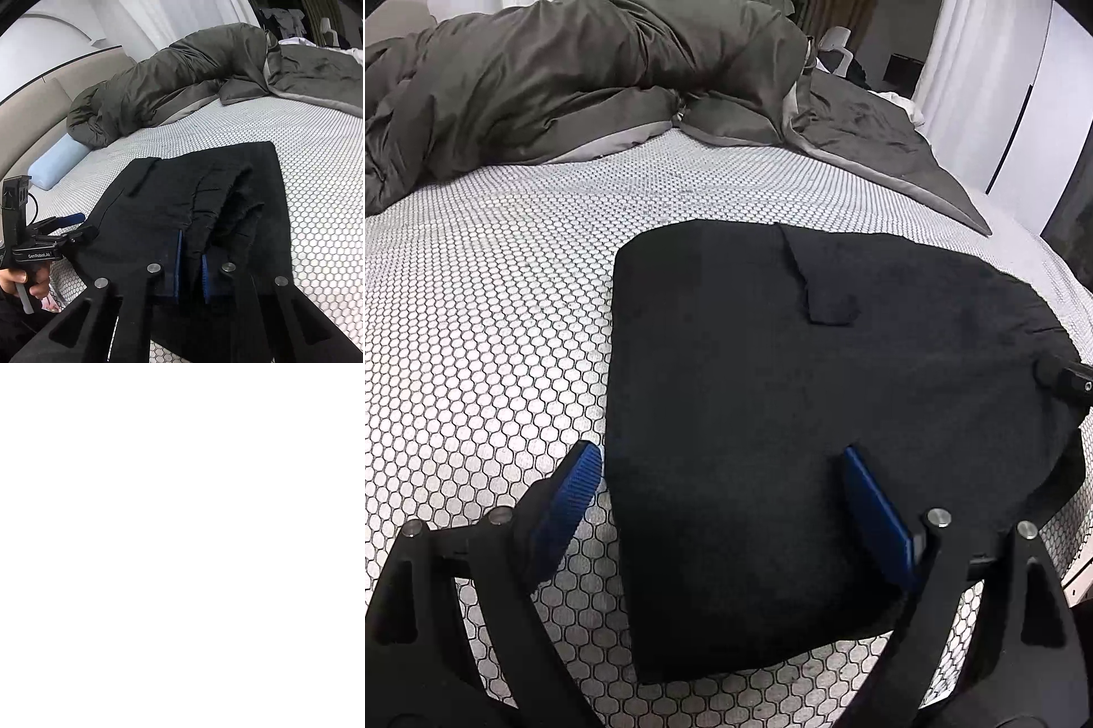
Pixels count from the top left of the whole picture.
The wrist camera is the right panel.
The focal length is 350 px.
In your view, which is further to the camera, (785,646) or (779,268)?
(779,268)

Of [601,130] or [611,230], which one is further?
[601,130]

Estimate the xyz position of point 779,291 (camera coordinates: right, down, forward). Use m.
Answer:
(0.029, -0.042, 0.197)

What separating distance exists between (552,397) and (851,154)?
0.600 m

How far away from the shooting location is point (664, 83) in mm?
455

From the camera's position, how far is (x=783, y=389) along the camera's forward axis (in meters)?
0.154

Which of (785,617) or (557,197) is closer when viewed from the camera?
(785,617)

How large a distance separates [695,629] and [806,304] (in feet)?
0.553

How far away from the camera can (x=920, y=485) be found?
0.128 m

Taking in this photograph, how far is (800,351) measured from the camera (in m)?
0.170

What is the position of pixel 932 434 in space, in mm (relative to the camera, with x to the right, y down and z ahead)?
(101, 35, 149)

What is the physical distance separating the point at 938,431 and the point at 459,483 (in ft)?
0.727

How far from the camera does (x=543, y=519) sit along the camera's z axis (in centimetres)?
7.0

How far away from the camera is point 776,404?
148 millimetres

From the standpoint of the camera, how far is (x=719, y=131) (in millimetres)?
442

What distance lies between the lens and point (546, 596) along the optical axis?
88mm

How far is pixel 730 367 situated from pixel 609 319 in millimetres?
77
